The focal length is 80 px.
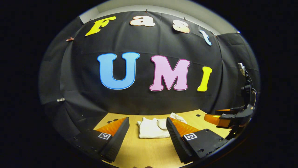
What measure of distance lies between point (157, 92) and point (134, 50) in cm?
41.5

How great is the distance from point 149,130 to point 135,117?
0.809ft

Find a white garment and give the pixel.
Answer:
[152, 127]

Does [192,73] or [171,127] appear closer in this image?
[171,127]

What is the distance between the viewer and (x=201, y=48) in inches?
20.41

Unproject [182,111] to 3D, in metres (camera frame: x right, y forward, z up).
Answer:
(0.363, 0.703, -0.312)

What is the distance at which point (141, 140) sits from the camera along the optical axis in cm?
36.9

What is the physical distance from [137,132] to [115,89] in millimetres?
415

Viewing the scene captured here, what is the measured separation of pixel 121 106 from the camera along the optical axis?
633mm

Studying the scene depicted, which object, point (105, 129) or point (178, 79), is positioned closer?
point (105, 129)

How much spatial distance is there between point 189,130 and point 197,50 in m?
0.753

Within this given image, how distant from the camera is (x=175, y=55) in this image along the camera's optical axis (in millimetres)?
534

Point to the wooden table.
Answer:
(149, 149)

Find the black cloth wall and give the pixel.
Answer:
(149, 98)

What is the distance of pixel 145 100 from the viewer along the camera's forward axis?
0.624 m

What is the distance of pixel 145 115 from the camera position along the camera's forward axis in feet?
2.286

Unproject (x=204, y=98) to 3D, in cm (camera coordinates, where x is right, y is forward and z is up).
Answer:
(64.5, 66.6, -16.2)

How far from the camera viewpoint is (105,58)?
1.569 feet

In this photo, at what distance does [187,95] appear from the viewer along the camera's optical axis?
63.6 cm

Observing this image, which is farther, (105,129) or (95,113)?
(95,113)
